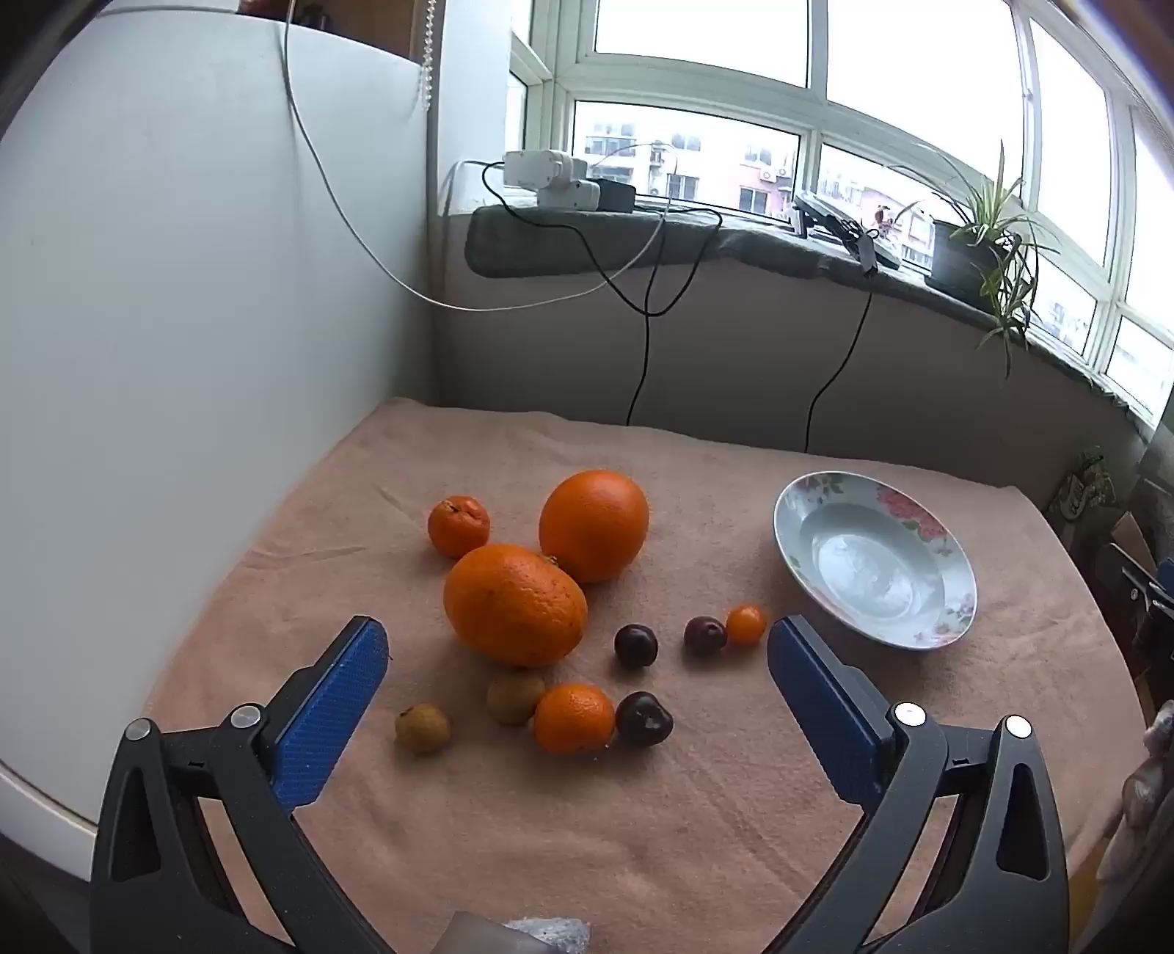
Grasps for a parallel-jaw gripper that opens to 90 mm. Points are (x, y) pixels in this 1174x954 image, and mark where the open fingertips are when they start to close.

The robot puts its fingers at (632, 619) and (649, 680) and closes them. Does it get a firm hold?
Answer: Yes

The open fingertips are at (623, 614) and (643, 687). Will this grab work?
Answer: Yes

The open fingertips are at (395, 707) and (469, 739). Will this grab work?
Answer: Yes

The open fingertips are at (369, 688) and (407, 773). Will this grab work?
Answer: No

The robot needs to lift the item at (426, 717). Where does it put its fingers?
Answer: [[385, 755], [466, 710]]

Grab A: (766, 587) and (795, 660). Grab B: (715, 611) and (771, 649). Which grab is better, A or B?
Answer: B

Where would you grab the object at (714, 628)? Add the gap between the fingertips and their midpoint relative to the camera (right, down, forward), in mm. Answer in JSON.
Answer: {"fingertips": [[712, 595], [761, 674]], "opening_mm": 62, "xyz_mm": [93, 86, 245]}

